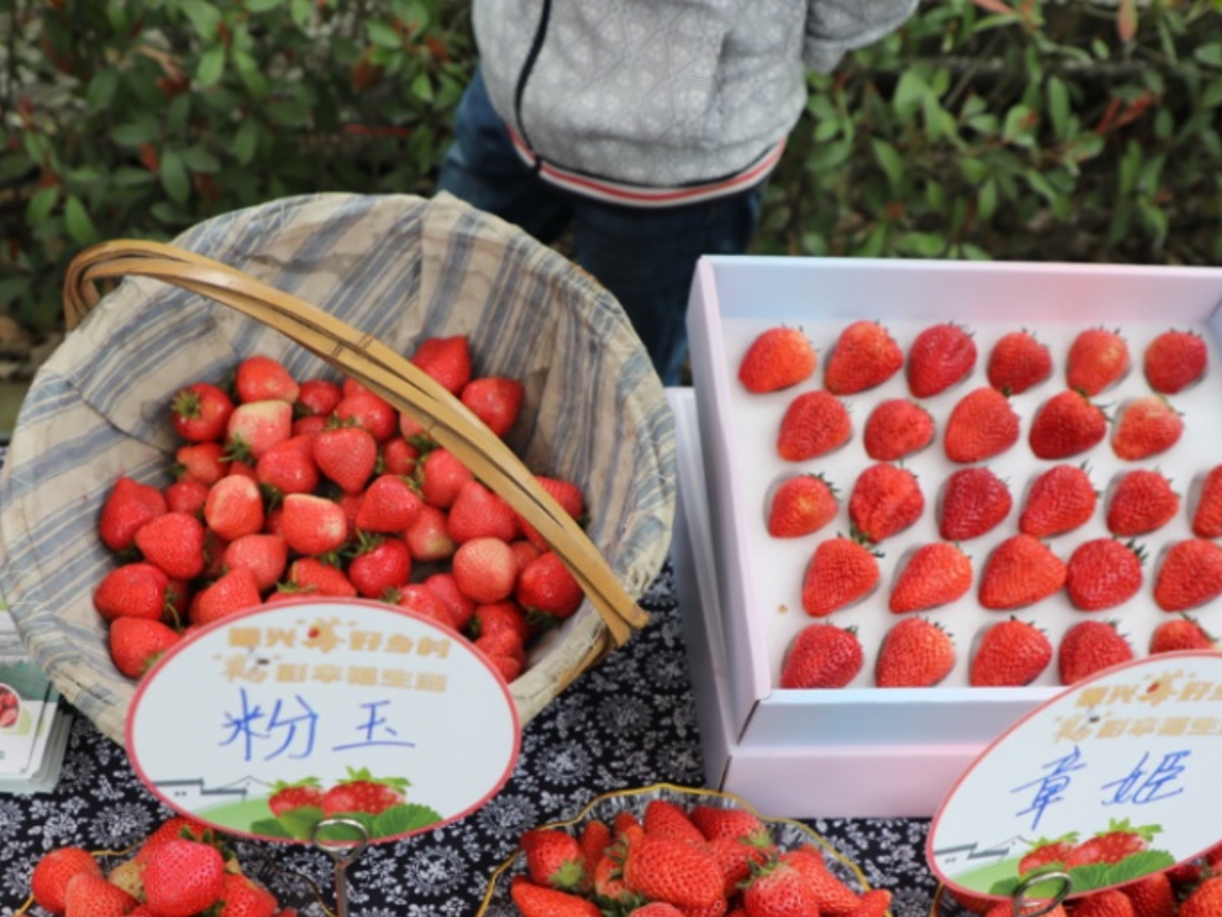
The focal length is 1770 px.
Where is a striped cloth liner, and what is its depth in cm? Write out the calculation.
Pixel: (379, 299)
Endpoints: (2, 474), (640, 345)
Span in pixels = sqrt((640 - 2)^2 + (474 - 345)^2) = 651 px
True span ≈ 42.6 cm
Depth = focal length * true span / span in pixels = 1770 * 42.6 / 651 = 115.8 cm
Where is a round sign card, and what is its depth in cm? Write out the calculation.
Pixel: (326, 721)
Endpoints: (127, 724), (518, 721)
Span in pixels = sqrt((518 - 127)^2 + (724 - 721)^2) = 391 px
True span ≈ 18.2 cm
Depth = focal length * true span / span in pixels = 1770 * 18.2 / 391 = 82.4 cm
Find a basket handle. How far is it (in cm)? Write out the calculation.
Pixel: (377, 379)
Endpoints: (117, 240), (644, 610)
Span in pixels = sqrt((644 - 117)^2 + (610 - 240)^2) = 644 px
True span ≈ 34.1 cm
Depth = focal length * true span / span in pixels = 1770 * 34.1 / 644 = 93.7 cm
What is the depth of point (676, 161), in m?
1.330
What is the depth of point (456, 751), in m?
0.842
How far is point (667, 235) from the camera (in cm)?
142.2
